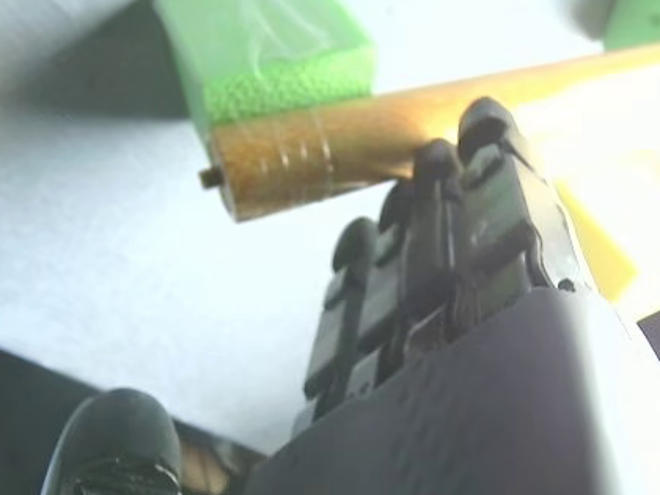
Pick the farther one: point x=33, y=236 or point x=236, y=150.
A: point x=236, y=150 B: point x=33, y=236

B

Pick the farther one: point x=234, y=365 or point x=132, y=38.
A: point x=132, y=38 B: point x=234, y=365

B

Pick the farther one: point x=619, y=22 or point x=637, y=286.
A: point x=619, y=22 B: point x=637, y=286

B

